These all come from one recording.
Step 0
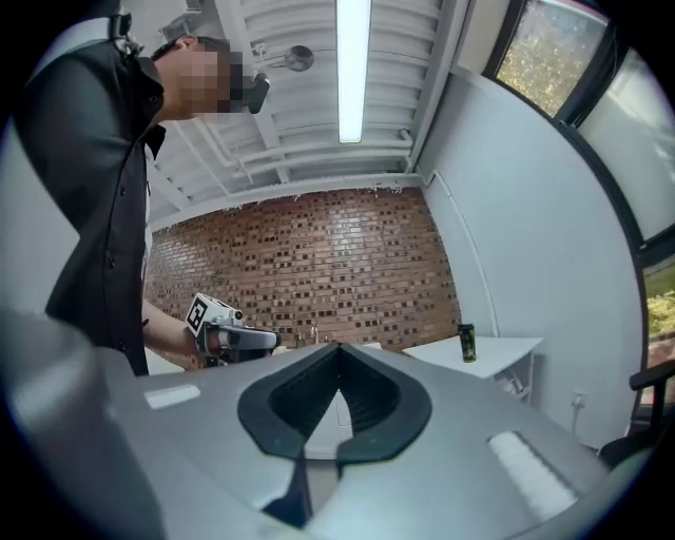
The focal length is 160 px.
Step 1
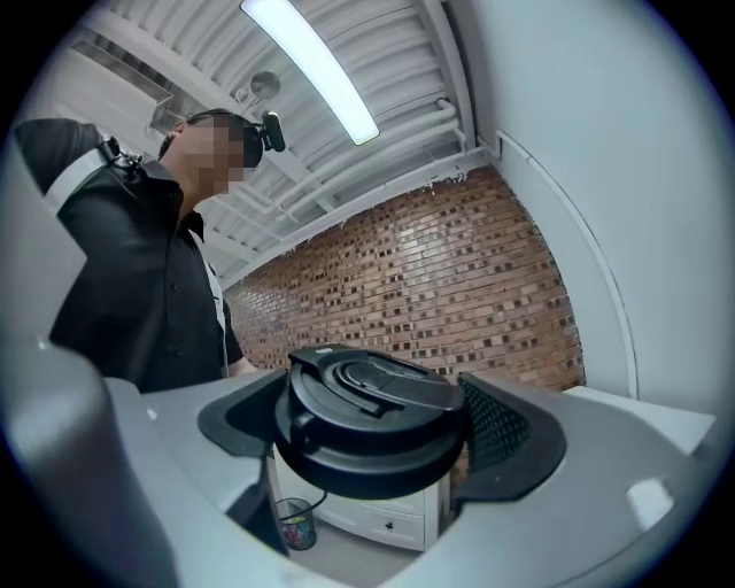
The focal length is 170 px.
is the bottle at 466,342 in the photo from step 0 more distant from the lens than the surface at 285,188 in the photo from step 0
No
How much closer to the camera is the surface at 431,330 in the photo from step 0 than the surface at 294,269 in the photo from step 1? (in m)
0.63
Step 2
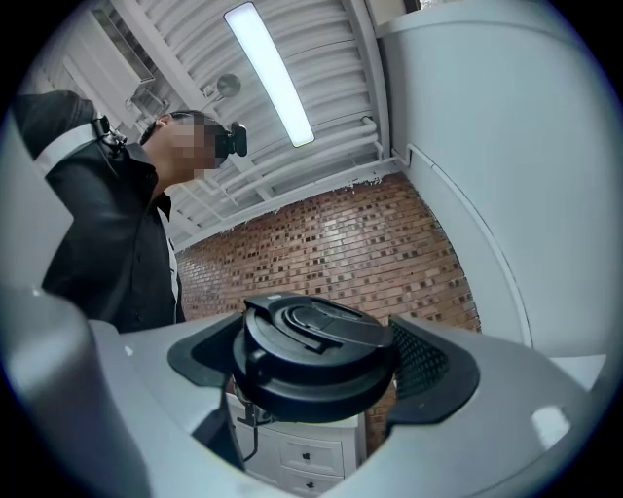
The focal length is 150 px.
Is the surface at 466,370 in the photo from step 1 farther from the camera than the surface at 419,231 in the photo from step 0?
No
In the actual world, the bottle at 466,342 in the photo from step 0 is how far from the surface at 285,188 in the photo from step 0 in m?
2.07
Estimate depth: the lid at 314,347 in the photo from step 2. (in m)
0.08
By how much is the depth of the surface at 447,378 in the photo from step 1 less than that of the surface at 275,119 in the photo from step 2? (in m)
0.34
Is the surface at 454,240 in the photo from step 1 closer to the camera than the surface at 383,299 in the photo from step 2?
No
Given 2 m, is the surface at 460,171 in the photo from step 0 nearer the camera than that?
Yes
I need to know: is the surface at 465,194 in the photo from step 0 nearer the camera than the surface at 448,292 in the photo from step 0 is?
Yes
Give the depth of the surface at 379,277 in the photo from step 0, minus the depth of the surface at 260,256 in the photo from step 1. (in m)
-1.00
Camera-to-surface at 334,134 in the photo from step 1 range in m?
1.25
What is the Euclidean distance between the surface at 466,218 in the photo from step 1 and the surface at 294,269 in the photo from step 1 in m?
1.77
